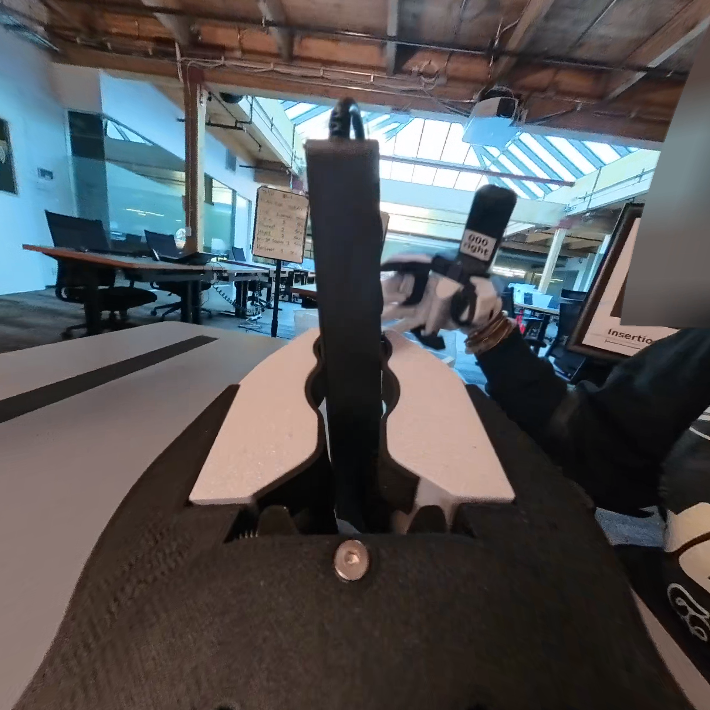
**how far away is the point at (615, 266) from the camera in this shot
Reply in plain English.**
About 0.57 m from the camera.

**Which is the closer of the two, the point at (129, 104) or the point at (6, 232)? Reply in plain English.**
The point at (6, 232).

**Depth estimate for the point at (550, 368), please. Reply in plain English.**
I'd estimate 0.39 m.

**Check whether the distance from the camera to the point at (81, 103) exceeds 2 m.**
yes

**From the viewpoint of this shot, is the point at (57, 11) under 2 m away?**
no

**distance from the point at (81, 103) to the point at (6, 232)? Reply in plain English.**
My estimate is 2.00 m.

